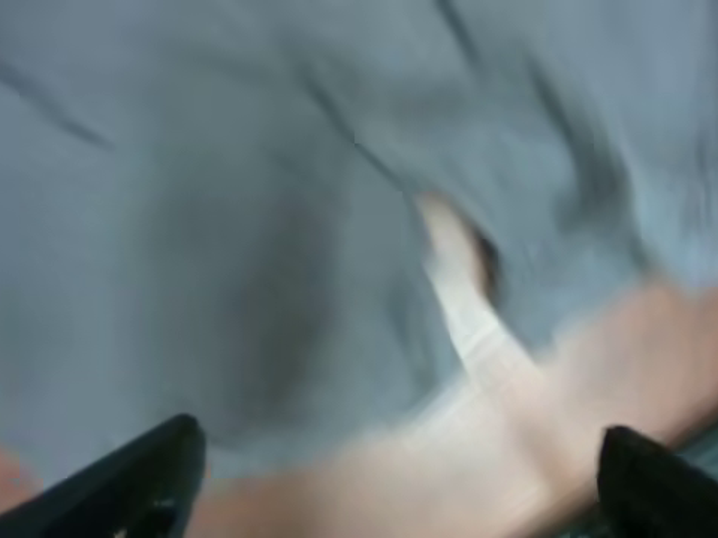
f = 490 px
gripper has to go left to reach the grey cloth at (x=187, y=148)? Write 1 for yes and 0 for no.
1
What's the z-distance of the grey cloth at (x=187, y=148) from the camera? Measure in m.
I'd estimate 0.25m.
